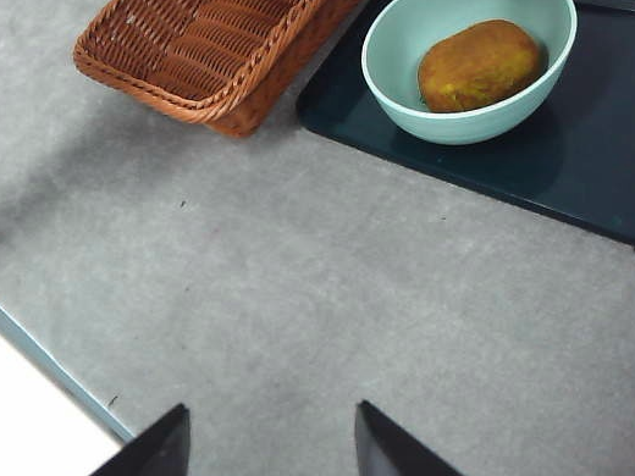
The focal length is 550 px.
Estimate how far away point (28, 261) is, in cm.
46.3
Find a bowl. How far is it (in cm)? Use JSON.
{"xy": [413, 22], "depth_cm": 36.4}
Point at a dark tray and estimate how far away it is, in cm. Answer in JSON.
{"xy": [573, 165], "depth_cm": 32.5}
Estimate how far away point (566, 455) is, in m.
0.269
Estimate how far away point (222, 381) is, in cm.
35.2
